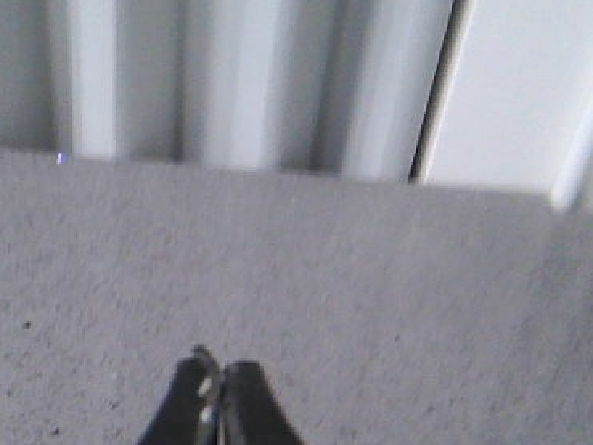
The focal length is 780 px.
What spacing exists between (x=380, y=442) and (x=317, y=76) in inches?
12.53

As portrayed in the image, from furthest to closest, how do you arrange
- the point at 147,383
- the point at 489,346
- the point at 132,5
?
the point at 132,5, the point at 489,346, the point at 147,383

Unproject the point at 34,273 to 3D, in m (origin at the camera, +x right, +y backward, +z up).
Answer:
(-0.187, -0.549, -0.037)

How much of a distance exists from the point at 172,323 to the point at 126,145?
21.4cm

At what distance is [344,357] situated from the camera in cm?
52.5

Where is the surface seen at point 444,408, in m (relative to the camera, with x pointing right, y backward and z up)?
(0.090, -0.501, -0.115)

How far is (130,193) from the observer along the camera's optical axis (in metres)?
0.641

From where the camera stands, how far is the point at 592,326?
0.582m

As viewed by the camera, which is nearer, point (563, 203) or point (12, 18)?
point (12, 18)

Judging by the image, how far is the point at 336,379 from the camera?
508 millimetres

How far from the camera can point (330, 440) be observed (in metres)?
0.470

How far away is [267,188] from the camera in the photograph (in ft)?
2.202

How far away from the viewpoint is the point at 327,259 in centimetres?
60.4

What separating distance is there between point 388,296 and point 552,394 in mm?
123

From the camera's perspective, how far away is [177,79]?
2.200 ft

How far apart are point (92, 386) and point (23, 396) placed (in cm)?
4.1

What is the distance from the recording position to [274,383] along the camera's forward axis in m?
0.499

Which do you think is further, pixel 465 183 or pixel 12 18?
pixel 465 183

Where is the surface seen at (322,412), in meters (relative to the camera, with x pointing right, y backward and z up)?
(0.015, -0.486, -0.115)

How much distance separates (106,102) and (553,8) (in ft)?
1.184

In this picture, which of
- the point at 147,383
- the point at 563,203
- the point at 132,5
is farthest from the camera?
the point at 563,203

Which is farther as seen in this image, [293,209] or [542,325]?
[293,209]

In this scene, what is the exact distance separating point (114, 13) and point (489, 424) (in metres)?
0.400
